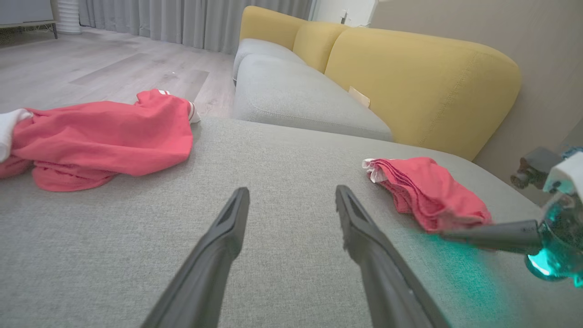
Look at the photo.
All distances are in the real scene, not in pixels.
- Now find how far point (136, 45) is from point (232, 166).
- 3.10 m
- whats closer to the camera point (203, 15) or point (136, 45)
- point (136, 45)
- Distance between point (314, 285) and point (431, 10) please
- 1.54 m
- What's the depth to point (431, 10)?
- 1.15 m
